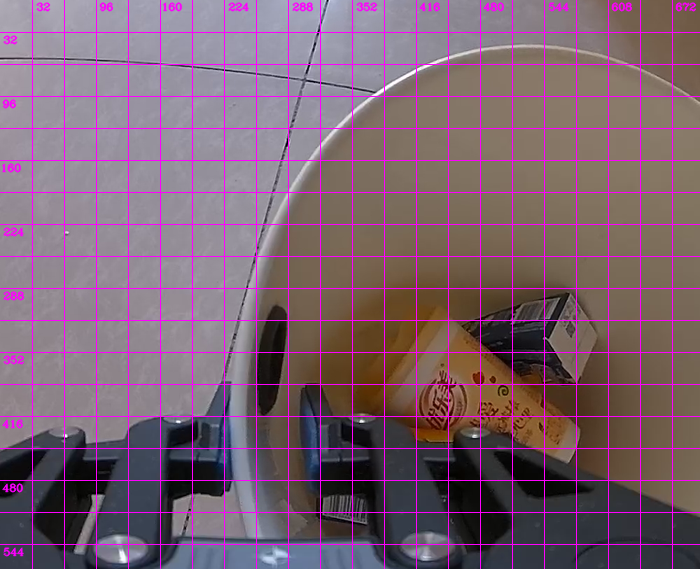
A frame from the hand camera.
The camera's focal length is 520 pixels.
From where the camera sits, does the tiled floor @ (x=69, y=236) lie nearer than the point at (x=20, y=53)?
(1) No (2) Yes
(2) Yes
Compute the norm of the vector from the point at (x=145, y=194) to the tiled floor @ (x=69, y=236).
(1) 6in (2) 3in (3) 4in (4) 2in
(2) 3in
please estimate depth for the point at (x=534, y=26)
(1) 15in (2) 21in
(2) 21in
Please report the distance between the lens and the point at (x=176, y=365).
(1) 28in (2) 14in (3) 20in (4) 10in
(2) 14in
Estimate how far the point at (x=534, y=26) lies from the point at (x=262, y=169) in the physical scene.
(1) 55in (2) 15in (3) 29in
(2) 15in
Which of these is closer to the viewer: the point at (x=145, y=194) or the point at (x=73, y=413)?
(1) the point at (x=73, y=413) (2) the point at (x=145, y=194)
(1) the point at (x=73, y=413)
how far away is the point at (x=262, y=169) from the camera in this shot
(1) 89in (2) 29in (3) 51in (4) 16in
(4) 16in
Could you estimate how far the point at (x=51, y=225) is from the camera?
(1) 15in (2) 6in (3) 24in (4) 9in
(1) 15in
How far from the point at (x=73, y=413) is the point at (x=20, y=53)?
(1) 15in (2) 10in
(1) 15in
